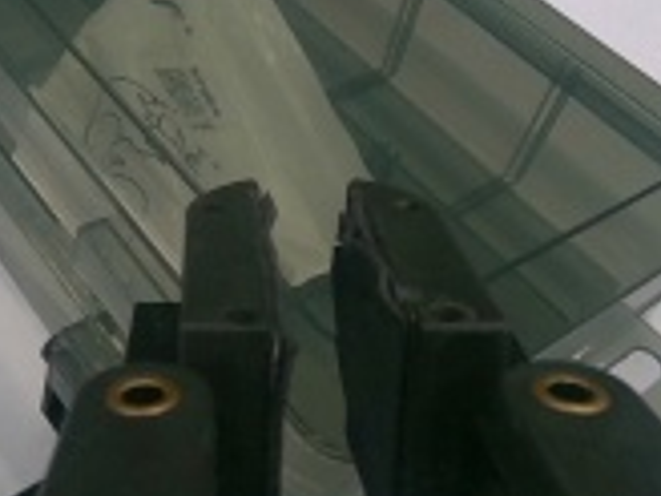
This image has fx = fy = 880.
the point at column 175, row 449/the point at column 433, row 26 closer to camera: the point at column 175, row 449
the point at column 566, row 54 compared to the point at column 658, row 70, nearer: the point at column 566, row 54
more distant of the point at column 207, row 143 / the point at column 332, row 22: the point at column 332, row 22
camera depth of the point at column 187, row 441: 0.064 m
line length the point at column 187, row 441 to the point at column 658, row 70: 0.269 m
